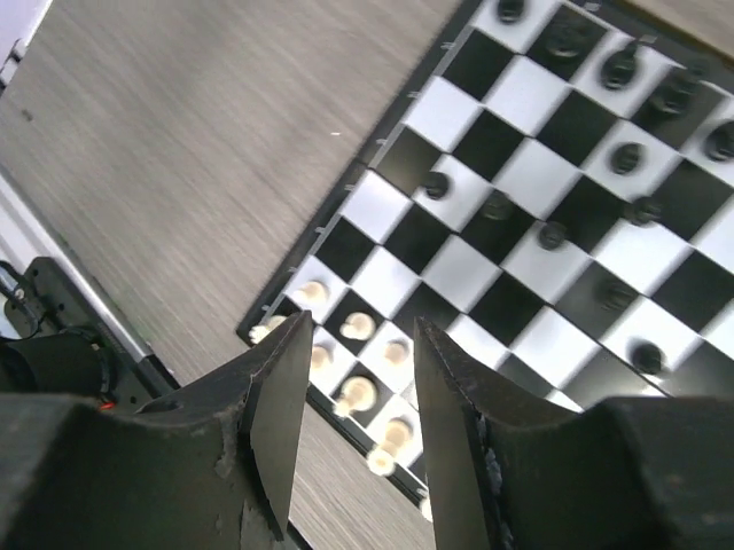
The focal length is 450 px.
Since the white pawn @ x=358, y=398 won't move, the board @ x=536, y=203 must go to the left in the image to meet it.
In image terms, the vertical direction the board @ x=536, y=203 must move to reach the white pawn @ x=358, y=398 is down.
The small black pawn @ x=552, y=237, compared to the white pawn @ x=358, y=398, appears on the right side in the image.
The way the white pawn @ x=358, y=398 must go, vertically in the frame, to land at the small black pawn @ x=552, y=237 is up.
